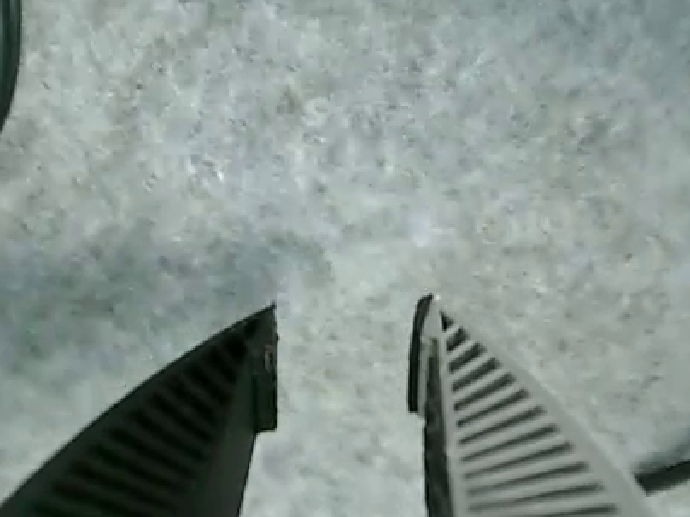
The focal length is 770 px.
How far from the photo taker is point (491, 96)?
0.446 feet

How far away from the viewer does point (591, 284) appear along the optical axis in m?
0.160

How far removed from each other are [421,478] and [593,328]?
54 mm

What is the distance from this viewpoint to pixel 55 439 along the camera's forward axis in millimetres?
172

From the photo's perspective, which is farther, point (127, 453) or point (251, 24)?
point (251, 24)

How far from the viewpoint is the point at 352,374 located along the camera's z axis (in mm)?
165

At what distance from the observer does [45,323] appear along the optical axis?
0.157 metres

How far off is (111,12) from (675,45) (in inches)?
3.77

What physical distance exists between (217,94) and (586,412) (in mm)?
110

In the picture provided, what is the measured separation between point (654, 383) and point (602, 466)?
0.307 feet

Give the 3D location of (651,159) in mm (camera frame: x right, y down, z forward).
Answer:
(57, -19, 146)

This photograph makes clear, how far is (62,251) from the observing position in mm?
148

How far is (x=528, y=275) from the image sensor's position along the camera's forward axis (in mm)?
158

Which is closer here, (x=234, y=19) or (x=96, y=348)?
(x=234, y=19)

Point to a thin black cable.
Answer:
[11, 38]

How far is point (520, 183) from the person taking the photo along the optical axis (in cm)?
14.7

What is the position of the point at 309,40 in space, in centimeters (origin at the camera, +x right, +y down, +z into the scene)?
(-0.6, -3.7, 12.9)
